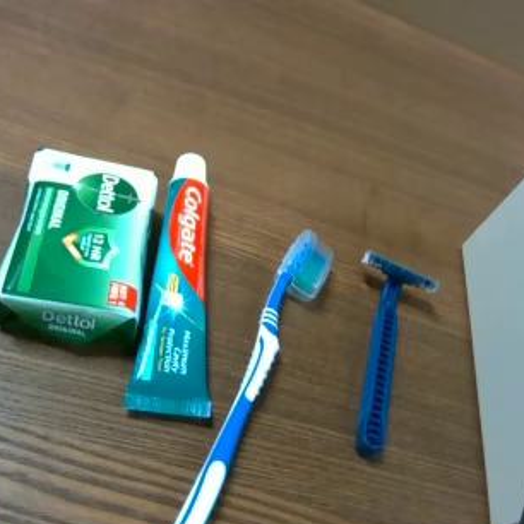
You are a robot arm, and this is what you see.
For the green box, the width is 0.051 meters.
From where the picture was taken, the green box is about 0.216 meters away.
